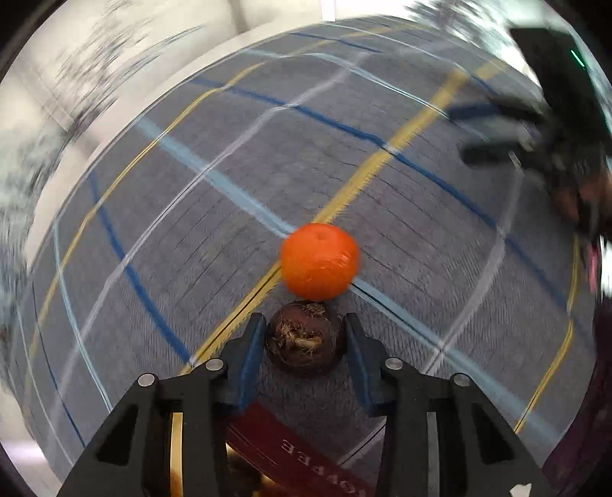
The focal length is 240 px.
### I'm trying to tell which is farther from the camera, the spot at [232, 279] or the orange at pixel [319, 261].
The spot at [232, 279].

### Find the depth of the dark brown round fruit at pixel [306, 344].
10.0 cm.

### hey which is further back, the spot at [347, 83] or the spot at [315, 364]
The spot at [347, 83].

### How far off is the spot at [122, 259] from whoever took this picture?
15.9 cm.

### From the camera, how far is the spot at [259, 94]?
20.5 cm.

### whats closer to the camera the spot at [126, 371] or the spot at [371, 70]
The spot at [126, 371].

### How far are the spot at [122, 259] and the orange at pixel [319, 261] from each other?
17.3 cm.

